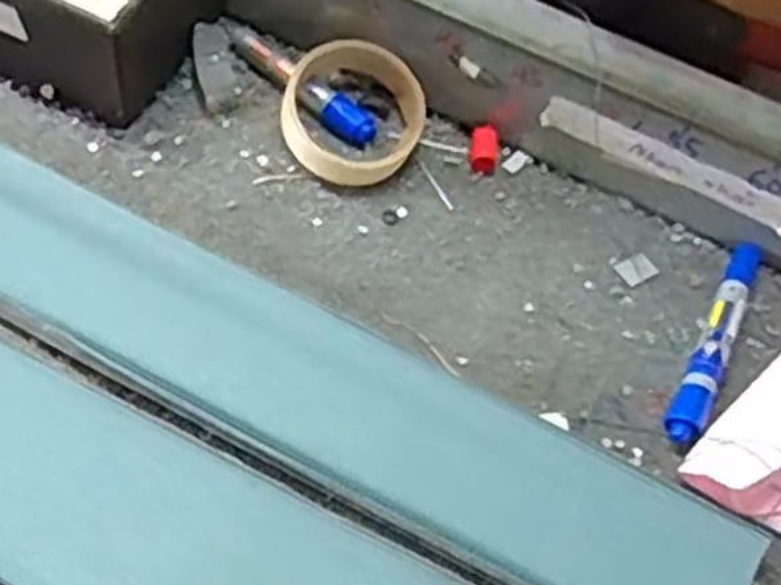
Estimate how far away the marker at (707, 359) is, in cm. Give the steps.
Opposite edges: (756, 248), (675, 446)
Physical size parallel to the image plane ≈ 12.1 cm
Size in the image = sqrt((756 - 675)^2 + (446 - 248)^2) = 214 px
Focal length ≈ 970 px
Distance from the camera = focal length * physical size / size in the image = 970 * 12.1 / 214 = 54.8 cm
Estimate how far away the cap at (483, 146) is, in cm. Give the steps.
Opposite edges: (487, 124), (481, 175)
Physical size parallel to the image plane ≈ 3.2 cm
Size in the image = sqrt((487 - 481)^2 + (175 - 124)^2) = 51 px
Distance from the camera = focal length * physical size / size in the image = 970 * 3.2 / 51 = 60.9 cm
